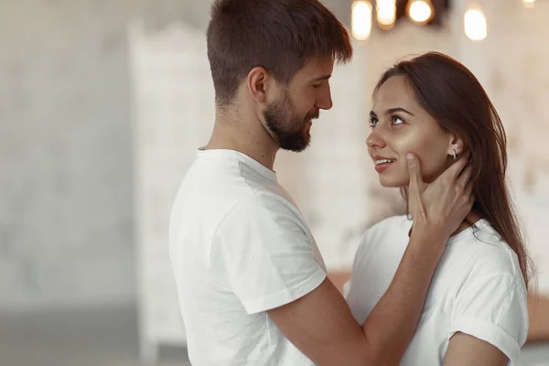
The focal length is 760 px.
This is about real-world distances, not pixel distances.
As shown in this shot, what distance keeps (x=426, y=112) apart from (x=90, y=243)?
5638 millimetres

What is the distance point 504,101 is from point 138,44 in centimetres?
249

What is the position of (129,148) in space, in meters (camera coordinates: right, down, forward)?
(-1.33, -0.31, 6.96)

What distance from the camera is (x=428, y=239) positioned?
5.30 feet

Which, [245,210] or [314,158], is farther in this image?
[314,158]

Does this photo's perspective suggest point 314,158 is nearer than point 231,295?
No

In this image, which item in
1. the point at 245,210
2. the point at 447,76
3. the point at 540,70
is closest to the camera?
the point at 245,210

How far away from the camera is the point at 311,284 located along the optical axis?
4.75ft

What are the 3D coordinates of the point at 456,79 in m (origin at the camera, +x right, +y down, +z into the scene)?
(0.41, -0.24, 1.73)

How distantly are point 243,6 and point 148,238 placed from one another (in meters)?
3.78

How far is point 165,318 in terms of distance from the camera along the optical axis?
204 inches

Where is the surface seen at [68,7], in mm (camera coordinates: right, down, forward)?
(-1875, -1592, 6914)

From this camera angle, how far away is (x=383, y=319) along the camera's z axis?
4.98ft

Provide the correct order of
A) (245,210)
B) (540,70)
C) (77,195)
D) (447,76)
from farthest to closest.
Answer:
(77,195) → (540,70) → (447,76) → (245,210)

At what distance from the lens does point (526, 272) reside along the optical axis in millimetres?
1803

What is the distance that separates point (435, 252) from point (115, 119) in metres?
5.65

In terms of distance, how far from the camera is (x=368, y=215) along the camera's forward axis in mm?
5555

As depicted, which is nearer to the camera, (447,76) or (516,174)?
(447,76)

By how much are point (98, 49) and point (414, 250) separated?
580 cm

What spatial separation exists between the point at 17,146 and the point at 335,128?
3.11m

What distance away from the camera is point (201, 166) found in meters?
1.62

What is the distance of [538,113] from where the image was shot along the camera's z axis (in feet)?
16.5

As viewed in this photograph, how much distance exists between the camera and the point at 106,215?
694 centimetres
